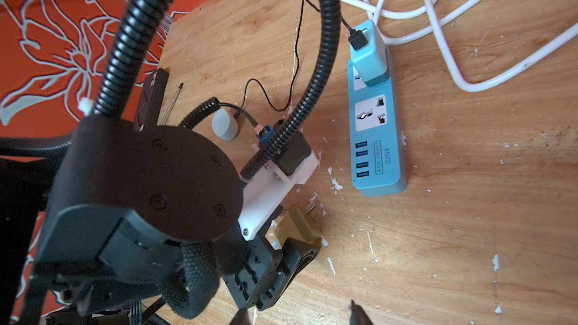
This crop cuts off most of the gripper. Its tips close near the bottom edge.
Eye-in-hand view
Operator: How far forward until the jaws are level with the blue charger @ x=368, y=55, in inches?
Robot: 7.5 in
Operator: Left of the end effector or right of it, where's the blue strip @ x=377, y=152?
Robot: Right
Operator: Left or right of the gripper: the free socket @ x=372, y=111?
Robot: Right
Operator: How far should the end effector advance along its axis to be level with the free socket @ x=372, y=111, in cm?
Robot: 20.0 cm
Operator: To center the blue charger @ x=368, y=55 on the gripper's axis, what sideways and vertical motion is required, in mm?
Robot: Right: 62 mm, up: 87 mm
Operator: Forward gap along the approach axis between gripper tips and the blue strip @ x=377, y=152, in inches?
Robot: 6.7 in
